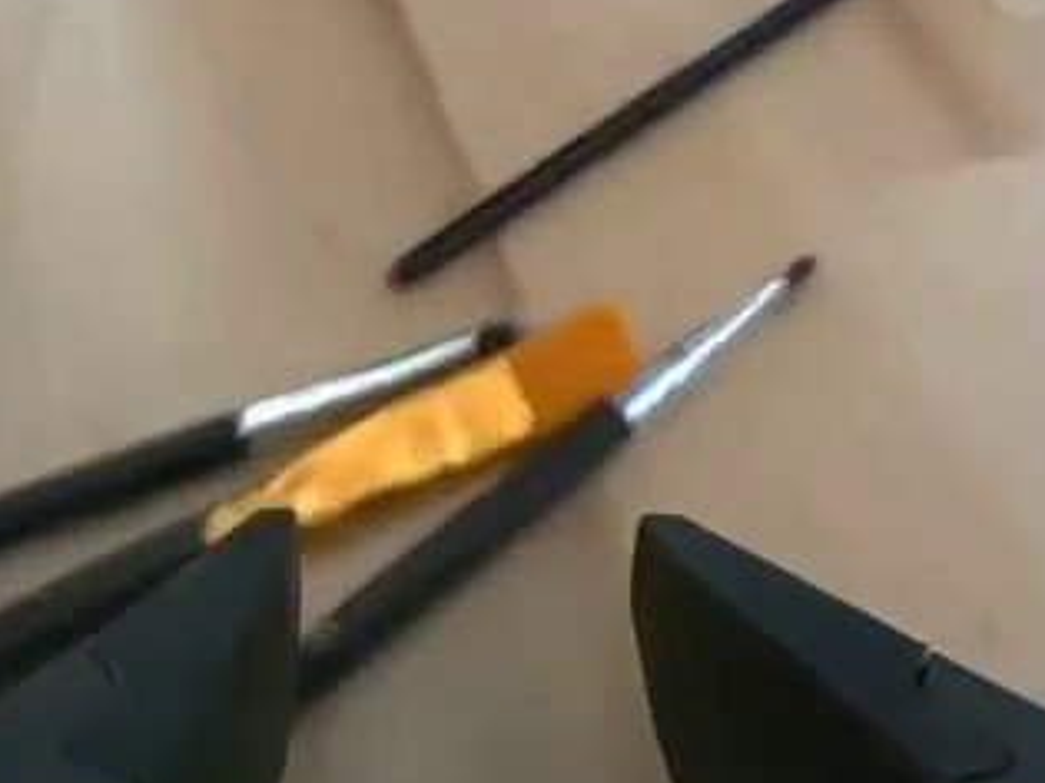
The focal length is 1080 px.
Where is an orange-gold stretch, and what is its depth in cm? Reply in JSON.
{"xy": [499, 406], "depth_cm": 13.0}
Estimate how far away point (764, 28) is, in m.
0.169
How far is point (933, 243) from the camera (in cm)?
14.6
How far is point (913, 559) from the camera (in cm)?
12.2
